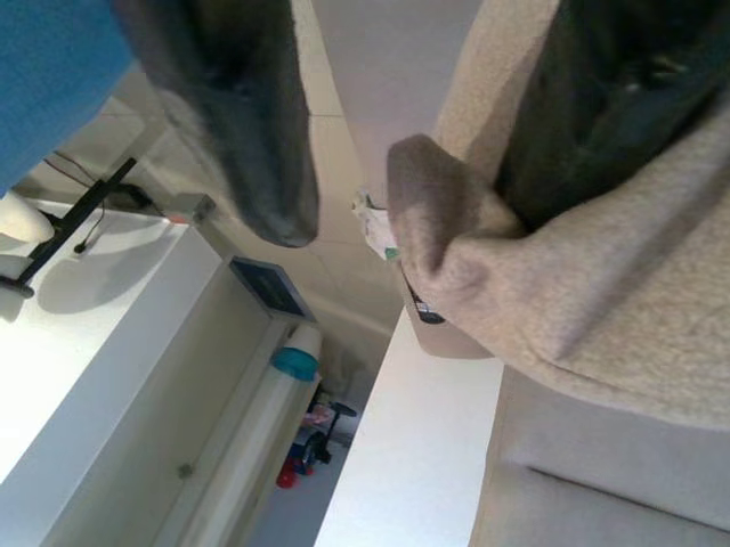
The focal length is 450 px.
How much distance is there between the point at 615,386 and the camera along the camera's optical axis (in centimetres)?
7.1

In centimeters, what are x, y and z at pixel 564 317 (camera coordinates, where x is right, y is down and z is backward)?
(3.0, 0.5, -6.9)

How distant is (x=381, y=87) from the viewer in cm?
50.0

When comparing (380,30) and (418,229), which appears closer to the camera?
(418,229)

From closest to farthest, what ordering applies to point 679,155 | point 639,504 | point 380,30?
1. point 679,155
2. point 380,30
3. point 639,504

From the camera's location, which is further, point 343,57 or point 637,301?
point 343,57

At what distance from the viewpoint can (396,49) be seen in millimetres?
462

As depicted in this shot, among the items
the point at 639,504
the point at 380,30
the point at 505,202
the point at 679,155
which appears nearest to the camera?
the point at 679,155

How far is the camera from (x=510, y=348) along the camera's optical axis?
79 millimetres

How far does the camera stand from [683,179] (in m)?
0.059

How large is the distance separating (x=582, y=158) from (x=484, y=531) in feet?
2.279

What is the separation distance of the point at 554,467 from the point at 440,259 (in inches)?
26.54

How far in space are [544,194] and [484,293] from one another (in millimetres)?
19

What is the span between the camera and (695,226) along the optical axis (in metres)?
0.061

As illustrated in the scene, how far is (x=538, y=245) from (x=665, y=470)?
694mm

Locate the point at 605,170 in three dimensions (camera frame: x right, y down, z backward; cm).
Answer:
(3.3, -1.5, -6.3)

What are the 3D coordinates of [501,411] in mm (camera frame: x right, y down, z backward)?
(202, 196, -693)

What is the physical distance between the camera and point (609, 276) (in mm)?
65

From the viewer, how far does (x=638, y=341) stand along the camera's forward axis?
6.8 centimetres

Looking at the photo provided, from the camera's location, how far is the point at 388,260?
78.1cm

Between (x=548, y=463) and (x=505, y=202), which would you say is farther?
(x=548, y=463)

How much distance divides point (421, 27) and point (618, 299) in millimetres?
449
